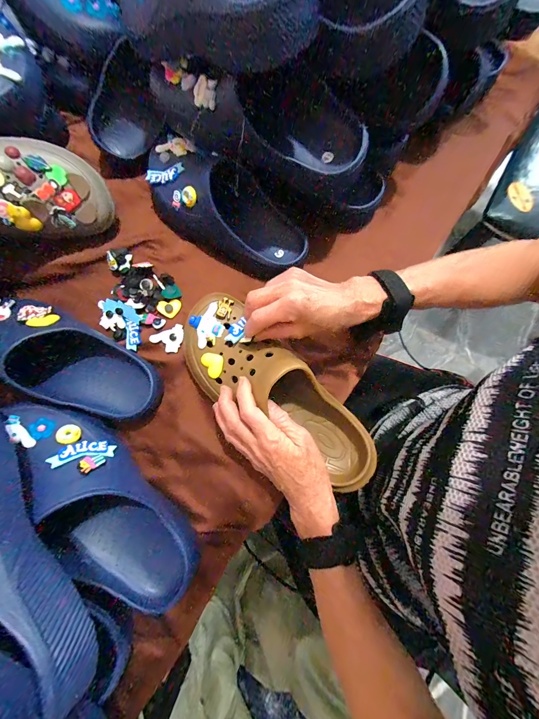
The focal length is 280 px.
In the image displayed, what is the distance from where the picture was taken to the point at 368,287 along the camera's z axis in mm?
312

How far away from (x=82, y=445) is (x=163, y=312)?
0.651 ft

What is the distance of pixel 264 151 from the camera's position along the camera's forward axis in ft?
1.19

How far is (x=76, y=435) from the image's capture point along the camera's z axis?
329 mm

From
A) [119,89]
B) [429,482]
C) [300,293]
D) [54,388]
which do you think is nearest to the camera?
[429,482]

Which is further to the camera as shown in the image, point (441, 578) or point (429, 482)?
point (429, 482)

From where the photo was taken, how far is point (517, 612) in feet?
0.48

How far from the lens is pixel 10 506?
254 millimetres

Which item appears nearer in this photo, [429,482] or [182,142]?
[429,482]

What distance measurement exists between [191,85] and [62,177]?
0.20 metres

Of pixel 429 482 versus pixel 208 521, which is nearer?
pixel 429 482

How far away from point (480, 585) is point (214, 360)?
29.4 cm

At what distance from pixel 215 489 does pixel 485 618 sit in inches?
11.38

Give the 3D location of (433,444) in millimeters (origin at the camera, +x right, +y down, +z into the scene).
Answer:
(150, 78, 260)

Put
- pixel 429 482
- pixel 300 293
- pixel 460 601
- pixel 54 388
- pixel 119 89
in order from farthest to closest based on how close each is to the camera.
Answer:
1. pixel 119 89
2. pixel 54 388
3. pixel 300 293
4. pixel 429 482
5. pixel 460 601

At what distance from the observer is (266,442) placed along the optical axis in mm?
295

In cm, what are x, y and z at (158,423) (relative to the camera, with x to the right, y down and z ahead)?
(-15.0, 8.6, 38.3)

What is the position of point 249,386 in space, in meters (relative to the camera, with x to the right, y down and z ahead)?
(-0.022, 0.029, 0.312)

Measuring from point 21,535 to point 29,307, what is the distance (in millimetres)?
265

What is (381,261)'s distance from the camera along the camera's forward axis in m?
0.78

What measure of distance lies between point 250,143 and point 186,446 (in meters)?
0.40

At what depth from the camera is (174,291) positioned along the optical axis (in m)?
0.42

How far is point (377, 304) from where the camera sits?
0.30 metres
